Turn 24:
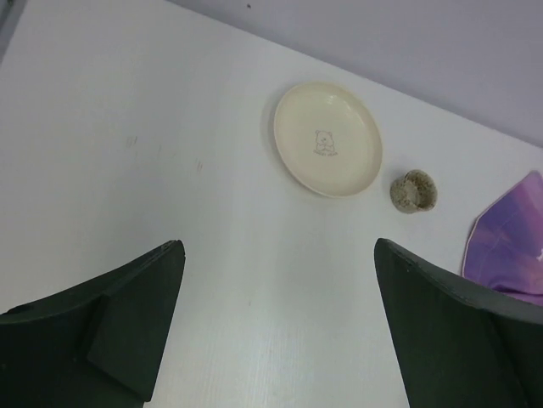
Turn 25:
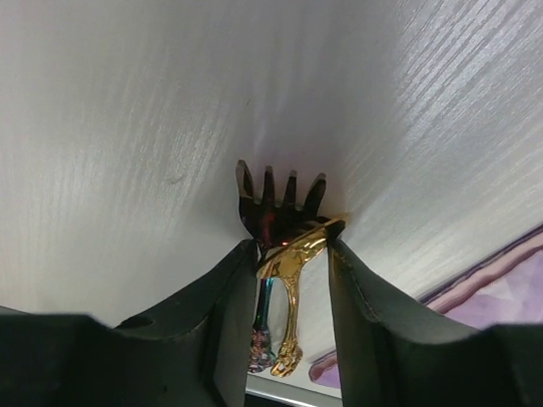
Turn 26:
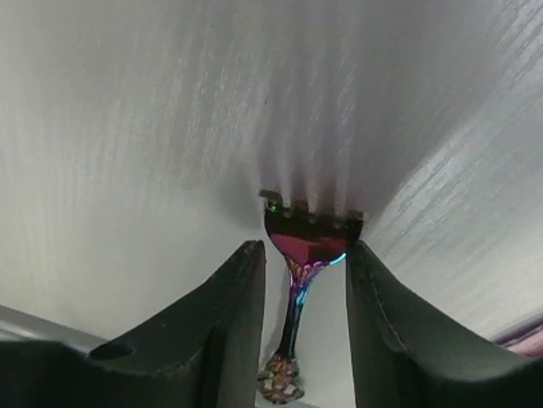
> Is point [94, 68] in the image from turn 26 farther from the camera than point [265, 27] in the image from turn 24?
No.
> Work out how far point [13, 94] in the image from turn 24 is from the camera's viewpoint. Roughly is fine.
Around 395 millimetres.
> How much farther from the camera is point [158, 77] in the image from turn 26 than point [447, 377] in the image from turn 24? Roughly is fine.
31 millimetres.
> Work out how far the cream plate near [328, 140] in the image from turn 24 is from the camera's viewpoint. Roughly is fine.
Around 554 millimetres.
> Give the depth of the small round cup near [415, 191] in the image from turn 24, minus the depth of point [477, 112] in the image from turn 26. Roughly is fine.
478 millimetres.
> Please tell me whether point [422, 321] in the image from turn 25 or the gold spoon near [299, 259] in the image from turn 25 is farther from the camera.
The gold spoon near [299, 259] in the image from turn 25.
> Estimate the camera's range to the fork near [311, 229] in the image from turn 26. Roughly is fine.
Around 143 millimetres.
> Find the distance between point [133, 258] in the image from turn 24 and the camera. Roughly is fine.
Around 399 millimetres.
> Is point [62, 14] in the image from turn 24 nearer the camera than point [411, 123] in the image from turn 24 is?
Yes.
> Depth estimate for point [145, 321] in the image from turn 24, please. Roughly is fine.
Around 108 millimetres.
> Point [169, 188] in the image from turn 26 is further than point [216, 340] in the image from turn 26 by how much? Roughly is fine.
Around 68 millimetres.
